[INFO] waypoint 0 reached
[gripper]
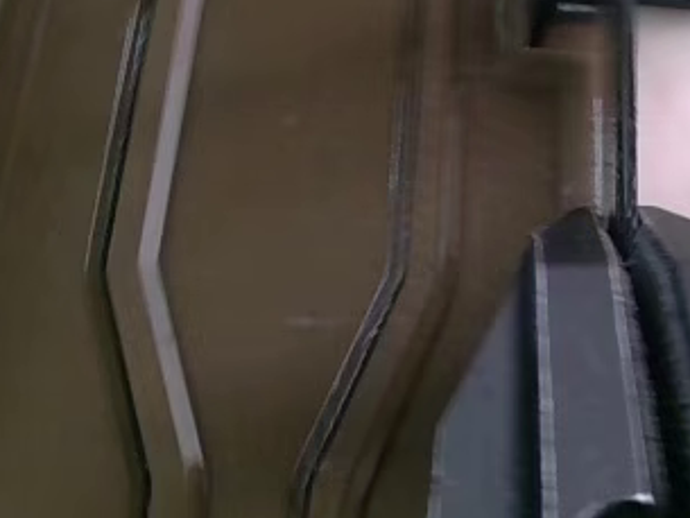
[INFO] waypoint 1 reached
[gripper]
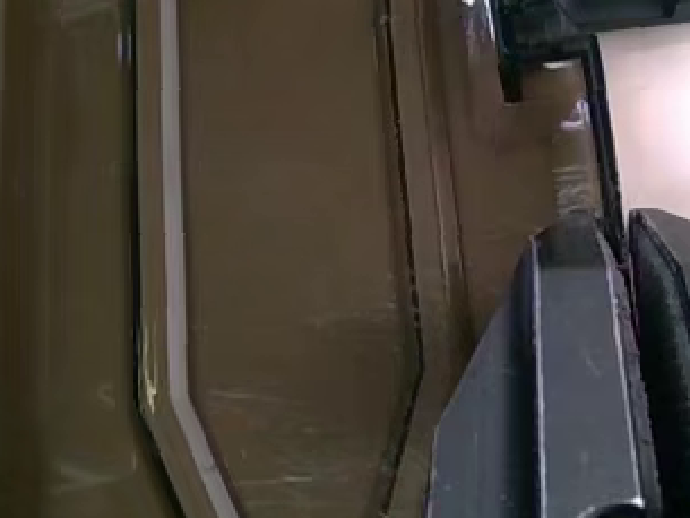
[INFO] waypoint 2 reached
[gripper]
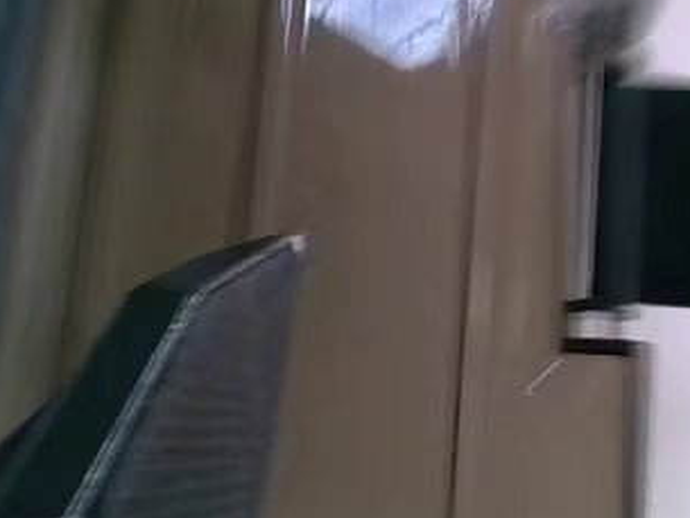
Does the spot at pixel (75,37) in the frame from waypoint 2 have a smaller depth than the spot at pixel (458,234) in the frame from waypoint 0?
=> no
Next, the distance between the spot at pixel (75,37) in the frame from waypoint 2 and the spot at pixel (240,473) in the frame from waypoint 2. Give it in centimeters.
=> 8.5 cm
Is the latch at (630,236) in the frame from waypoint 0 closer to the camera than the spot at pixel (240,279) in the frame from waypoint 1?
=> yes
